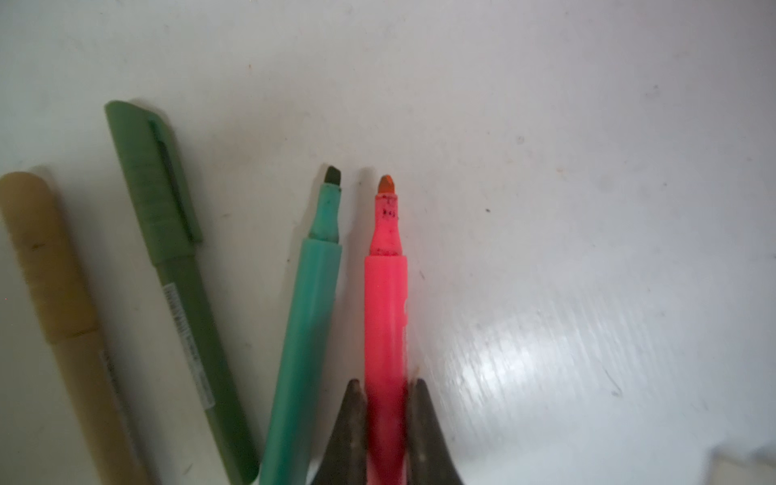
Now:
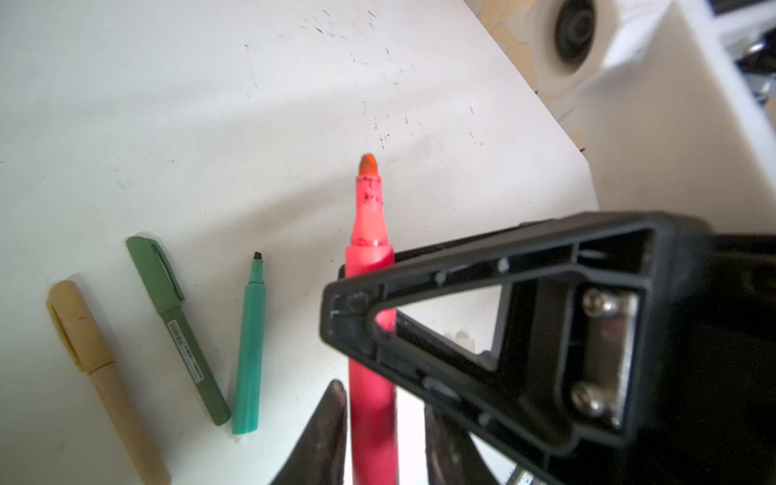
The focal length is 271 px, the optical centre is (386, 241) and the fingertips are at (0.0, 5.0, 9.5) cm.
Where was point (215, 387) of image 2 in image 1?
[239, 415]
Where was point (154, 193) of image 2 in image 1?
[167, 14]
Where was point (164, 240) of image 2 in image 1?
[174, 118]
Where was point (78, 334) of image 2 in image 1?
[30, 275]
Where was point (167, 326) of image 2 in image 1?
[164, 290]
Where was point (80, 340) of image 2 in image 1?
[34, 286]
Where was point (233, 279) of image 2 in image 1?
[287, 214]
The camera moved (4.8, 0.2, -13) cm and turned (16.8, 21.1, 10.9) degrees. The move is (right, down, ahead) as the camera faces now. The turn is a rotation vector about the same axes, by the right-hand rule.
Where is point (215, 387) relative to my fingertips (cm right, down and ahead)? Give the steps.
Same point in image 1: (239, 415)
Lens distortion: small
With the camera's turn undone = (239, 415) rotated by (-16.8, -21.1, -10.9) degrees = (41, 749)
Parallax in y = 749 - 387 = 362 px
Pixels from centre = 749 - 241 = 508 px
Depth = (focal length * move down - pixels from centre * move ahead) / parallax = (271 * 0.2 - 508 * (-13)) / 362 = (54.2 - (-6604)) / 362 = 6658.2 / 362 = 18.4 cm
Right of the camera ~ -11.6 cm
Down from the camera ~ 9.3 cm
Offset = (right, down, depth) - fingertips = (-11.6, 9.3, 18.4) - (0.0, 5.0, 9.5) = (-11.6, 4.3, 8.9) cm
Is that point where the fingertips would close? no
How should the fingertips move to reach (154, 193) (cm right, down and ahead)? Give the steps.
Same point in image 1: (167, 14)
Lens distortion: small
With the camera's turn undone = (167, 14) rotated by (-16.8, -21.1, -10.9) degrees = (-46, 115)
Parallax in x = -46 - 154 = -200 px
Pixels from centre = -46 - 386 = -432 px
Depth = (focal length * move right - pixels from centre * move ahead) / parallax = (271 * 4.8 - (-432) * (-13)) / (-200) = (1300.8 - 5616) / (-200) = -4315.2 / (-200) = 21.6 cm
Right of the camera ~ -18.5 cm
Down from the camera ~ -3.6 cm
Offset = (right, down, depth) - fingertips = (-18.5, -3.6, 21.6) - (0.0, 5.0, 9.5) = (-18.5, -8.6, 12.1) cm
Is that point where the fingertips would close? no
